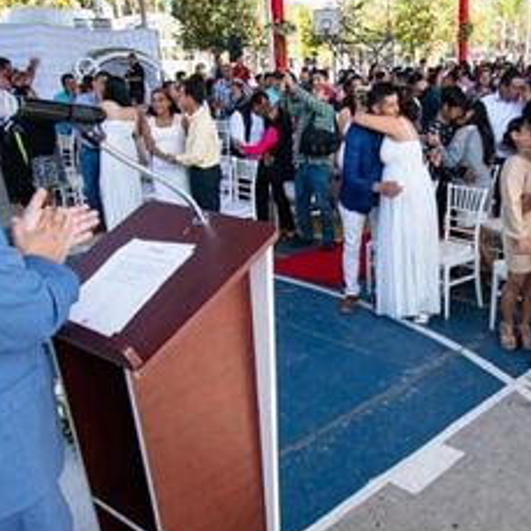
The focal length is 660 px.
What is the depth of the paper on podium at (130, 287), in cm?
166.7
